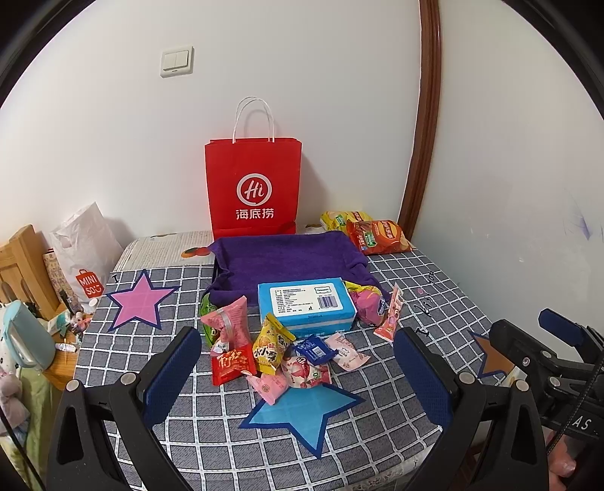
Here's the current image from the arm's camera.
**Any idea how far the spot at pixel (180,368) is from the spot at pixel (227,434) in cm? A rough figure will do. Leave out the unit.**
24

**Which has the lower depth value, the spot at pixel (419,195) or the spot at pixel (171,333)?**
spot at pixel (171,333)

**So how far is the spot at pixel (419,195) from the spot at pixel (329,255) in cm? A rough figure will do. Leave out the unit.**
48

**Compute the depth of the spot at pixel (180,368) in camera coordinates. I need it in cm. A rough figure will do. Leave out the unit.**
8

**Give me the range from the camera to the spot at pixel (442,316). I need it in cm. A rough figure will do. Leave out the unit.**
43

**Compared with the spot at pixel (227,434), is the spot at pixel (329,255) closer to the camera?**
No

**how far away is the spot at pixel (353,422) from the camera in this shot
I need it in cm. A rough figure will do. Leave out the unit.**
26

